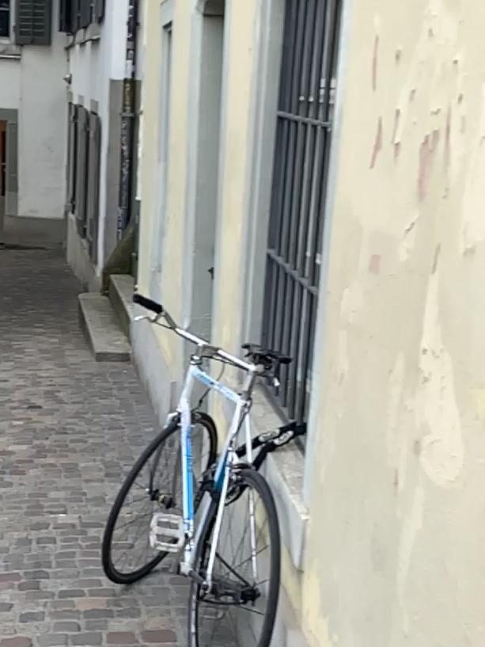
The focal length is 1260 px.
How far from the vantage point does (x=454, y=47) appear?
1.93 meters

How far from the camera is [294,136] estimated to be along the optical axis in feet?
12.9

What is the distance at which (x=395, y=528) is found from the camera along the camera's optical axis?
2.20m

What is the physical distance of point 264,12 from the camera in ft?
13.7

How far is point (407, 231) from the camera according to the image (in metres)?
2.18

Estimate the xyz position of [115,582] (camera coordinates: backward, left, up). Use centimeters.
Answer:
(-434, 44, -90)

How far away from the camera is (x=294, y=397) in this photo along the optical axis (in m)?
3.86

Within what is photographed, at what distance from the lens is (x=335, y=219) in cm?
278

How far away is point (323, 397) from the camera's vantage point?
2.81 meters

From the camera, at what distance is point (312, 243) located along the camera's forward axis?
377 cm
